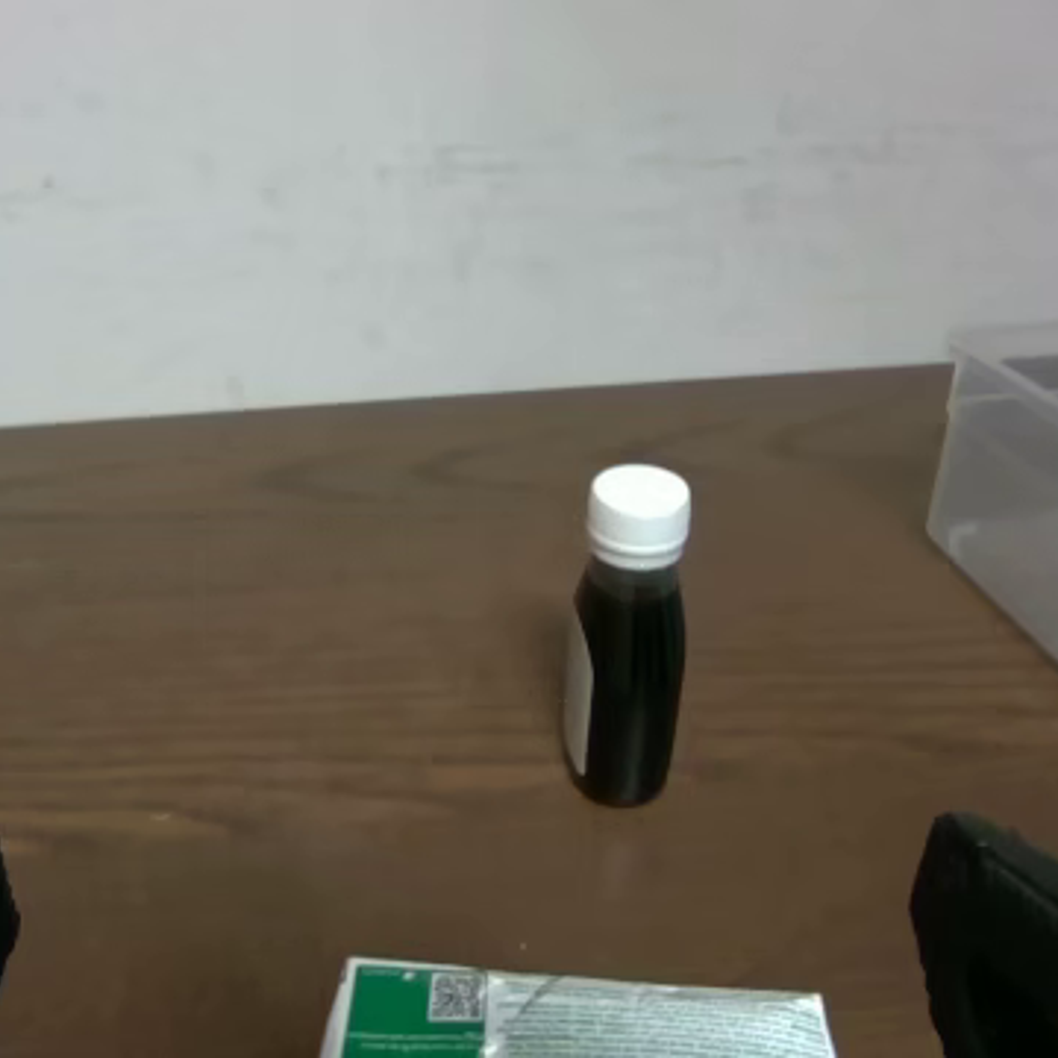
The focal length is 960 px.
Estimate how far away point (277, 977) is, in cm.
27.1
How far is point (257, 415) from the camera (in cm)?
60.2
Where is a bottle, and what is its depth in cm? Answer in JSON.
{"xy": [630, 621], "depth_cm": 28.9}
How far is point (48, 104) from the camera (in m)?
0.510
